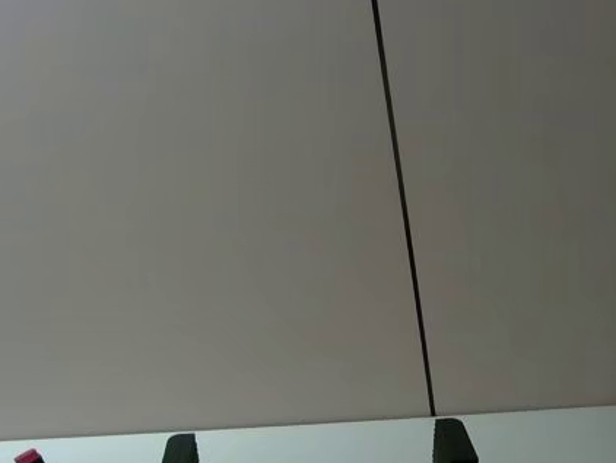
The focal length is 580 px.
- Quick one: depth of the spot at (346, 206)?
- That's 49.5cm.
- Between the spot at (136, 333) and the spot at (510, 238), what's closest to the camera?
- Closer: the spot at (510, 238)
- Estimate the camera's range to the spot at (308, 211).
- It's 50.2cm away.
